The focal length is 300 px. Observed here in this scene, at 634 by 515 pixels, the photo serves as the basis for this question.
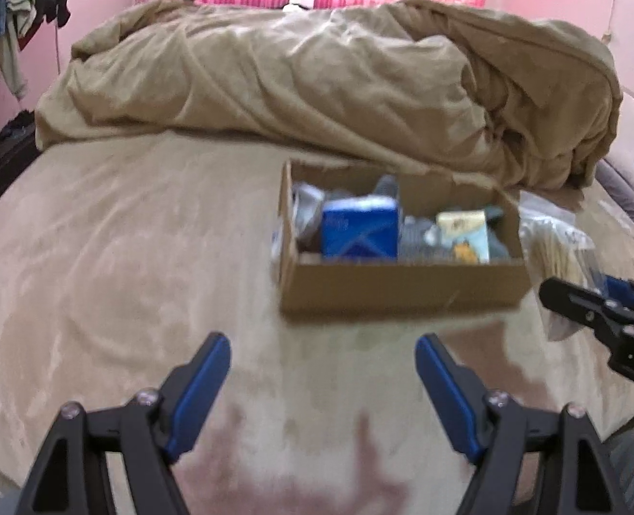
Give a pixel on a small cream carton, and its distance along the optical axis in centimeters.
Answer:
[464,235], 23.9 centimeters

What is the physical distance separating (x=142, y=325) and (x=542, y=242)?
283 mm

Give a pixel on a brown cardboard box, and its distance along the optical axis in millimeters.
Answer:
(401, 287), 209 millimeters

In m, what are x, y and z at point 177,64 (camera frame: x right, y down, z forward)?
(-0.212, -0.295, 0.346)

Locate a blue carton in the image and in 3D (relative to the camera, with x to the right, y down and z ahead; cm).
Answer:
[359,233], at (3.1, -1.7, 21.0)

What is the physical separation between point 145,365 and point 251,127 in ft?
1.15

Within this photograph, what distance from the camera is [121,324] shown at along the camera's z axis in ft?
0.65

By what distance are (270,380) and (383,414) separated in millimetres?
84

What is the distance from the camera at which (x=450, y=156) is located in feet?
1.37

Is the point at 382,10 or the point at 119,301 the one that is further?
the point at 382,10

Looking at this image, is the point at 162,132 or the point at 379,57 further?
the point at 162,132

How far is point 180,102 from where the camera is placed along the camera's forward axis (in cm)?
37.8

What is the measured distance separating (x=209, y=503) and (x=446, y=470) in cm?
16.8

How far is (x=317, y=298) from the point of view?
0.692 feet

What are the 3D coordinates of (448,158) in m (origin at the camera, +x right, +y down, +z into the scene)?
(0.208, -0.159, 0.421)

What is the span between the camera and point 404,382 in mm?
204

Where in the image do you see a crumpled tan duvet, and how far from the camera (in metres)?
(323, 85), 0.364 metres

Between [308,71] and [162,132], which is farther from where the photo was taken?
[162,132]

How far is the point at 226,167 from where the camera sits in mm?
362

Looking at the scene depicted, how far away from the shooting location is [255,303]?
0.23m

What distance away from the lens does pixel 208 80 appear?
0.36m
